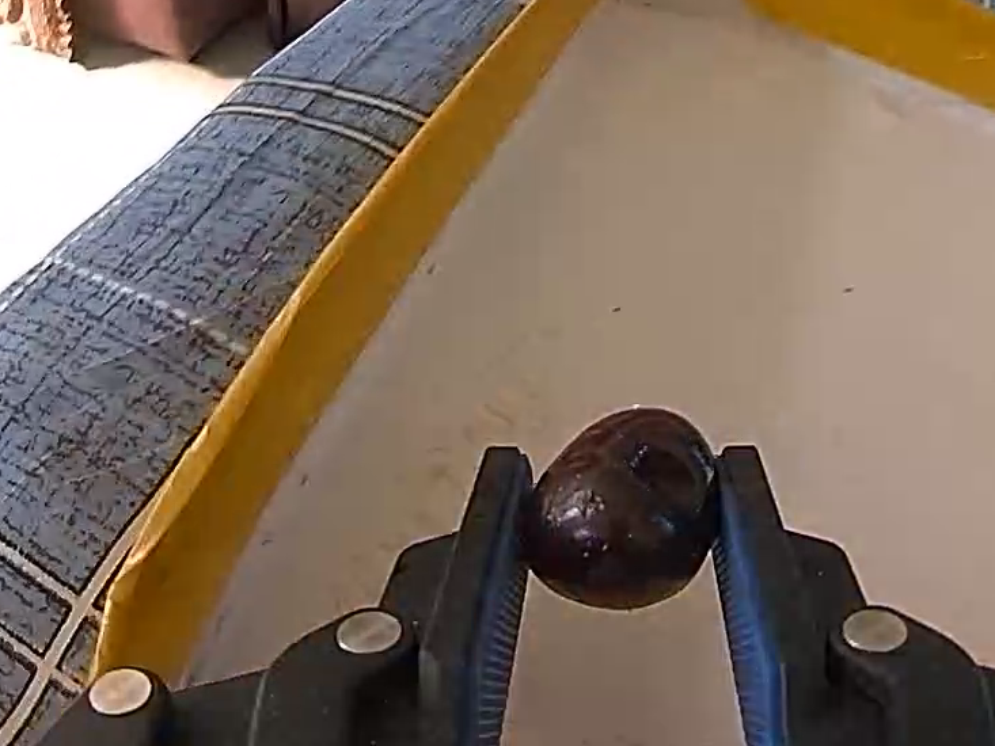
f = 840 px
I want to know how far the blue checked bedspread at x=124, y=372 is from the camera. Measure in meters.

0.158 meters

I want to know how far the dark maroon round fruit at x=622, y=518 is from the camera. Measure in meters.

0.098 meters

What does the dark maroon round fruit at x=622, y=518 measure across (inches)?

0.9 inches

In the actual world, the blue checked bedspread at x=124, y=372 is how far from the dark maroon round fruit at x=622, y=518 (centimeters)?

12.5 centimeters

